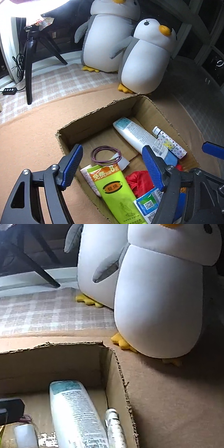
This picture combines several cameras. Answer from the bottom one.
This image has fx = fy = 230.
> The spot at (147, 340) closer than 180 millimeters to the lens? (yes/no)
no
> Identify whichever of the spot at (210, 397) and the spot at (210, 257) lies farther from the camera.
spot at (210, 397)
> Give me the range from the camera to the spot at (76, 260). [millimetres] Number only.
507
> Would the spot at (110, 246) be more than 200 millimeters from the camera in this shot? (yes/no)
yes
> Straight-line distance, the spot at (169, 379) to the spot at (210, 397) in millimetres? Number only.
58
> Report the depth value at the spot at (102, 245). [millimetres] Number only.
328
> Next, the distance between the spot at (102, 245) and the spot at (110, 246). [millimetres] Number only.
17
